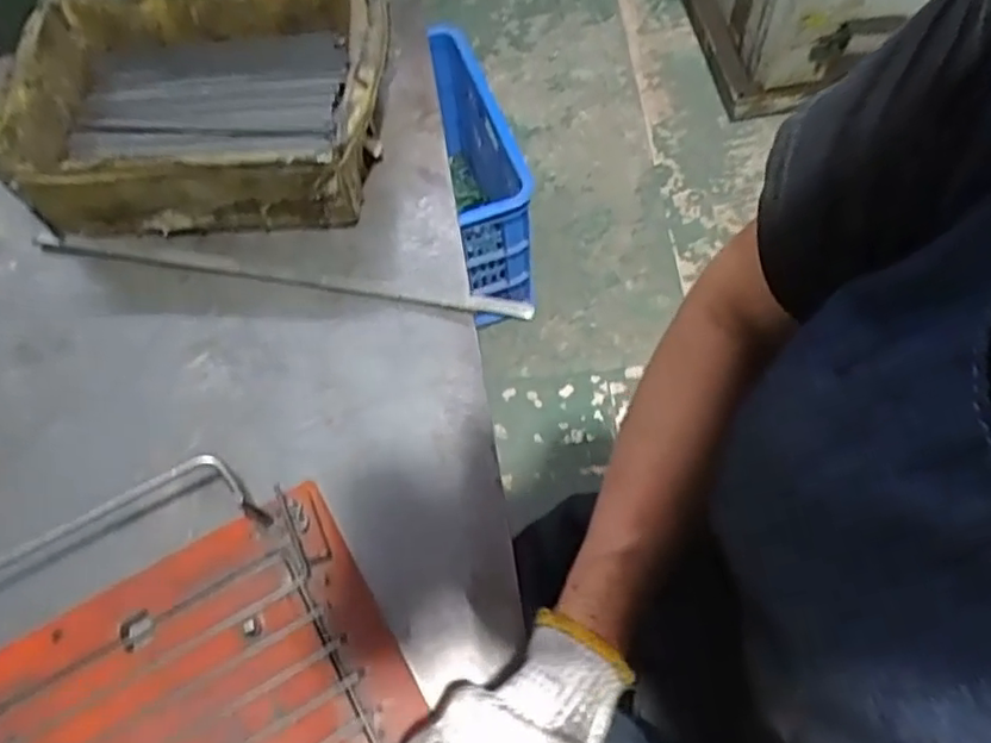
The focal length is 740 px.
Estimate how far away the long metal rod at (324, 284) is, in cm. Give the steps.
Edge pixels: (34, 240), (536, 312)
Physical size: about 34.9 cm
Size in pixels = sqrt((536 - 34)^2 + (312 - 240)^2) = 507 px
Distance = focal length * physical size / size in pixels = 740 * 34.9 / 507 = 50.9 cm
